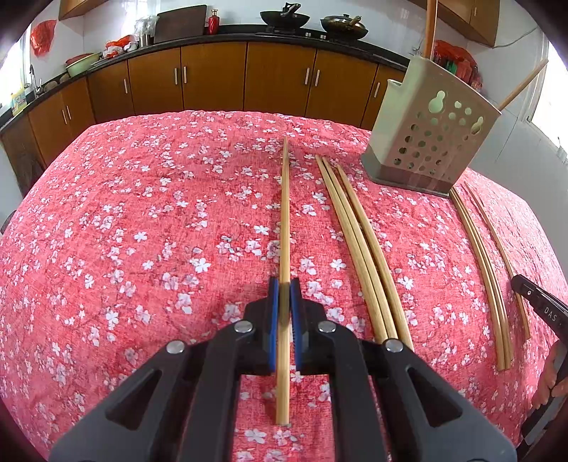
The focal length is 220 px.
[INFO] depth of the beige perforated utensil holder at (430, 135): 163 millimeters
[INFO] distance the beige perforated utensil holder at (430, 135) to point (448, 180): 81 millimeters
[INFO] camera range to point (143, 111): 1037 millimeters
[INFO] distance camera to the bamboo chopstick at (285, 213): 161 millimeters
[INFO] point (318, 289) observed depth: 131 millimeters
